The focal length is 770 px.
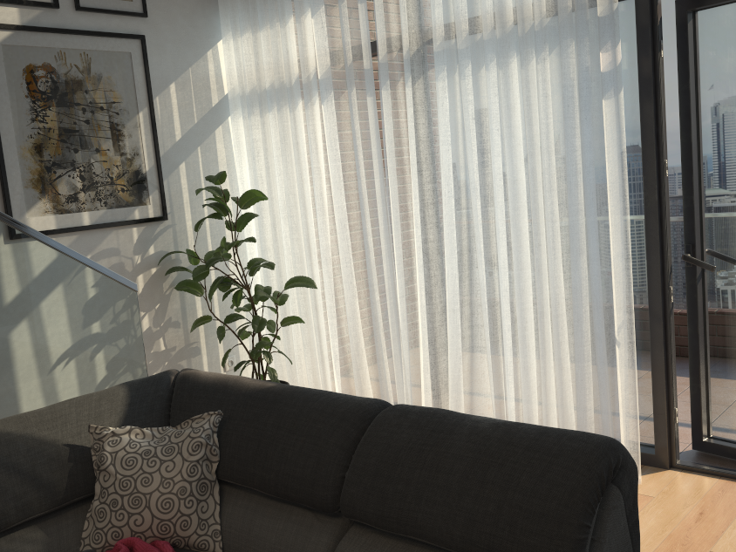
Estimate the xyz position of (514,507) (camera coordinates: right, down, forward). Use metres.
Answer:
(0.31, 0.49, 1.64)

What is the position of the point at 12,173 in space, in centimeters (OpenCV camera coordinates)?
(-166, -48, 359)

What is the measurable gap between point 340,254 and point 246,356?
104 cm

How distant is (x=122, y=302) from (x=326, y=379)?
1.75m

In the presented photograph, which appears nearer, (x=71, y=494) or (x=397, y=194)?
(x=71, y=494)

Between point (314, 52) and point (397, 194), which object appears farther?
point (314, 52)

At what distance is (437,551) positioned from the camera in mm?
1792

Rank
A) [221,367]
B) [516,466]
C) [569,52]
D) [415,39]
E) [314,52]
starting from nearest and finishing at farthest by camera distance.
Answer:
1. [516,466]
2. [569,52]
3. [415,39]
4. [314,52]
5. [221,367]

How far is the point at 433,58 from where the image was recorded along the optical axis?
3.67m

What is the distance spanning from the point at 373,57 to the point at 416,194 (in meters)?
0.92

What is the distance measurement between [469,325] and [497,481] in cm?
205

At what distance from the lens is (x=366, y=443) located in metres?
1.97

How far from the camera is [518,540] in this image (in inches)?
63.3

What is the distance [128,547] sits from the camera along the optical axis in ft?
6.77

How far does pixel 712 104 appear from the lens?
323 cm

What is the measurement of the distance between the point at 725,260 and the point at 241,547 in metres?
2.34

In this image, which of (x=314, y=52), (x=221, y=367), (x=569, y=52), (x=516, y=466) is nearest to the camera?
(x=516, y=466)

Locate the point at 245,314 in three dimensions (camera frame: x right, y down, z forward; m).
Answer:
(-0.74, 0.23, 4.69)

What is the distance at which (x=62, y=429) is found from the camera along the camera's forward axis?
7.48 feet

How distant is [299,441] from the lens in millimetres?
2102

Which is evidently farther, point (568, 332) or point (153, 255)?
point (153, 255)

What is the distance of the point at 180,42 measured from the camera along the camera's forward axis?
4301mm

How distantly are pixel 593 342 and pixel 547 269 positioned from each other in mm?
366
